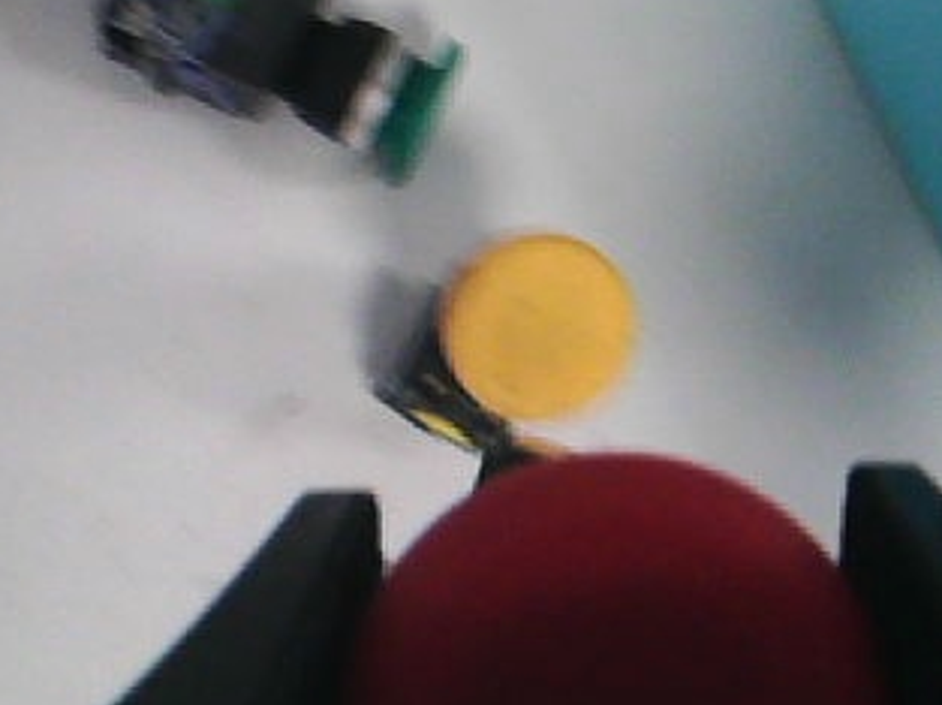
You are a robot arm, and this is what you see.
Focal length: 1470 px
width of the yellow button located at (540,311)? 38mm.
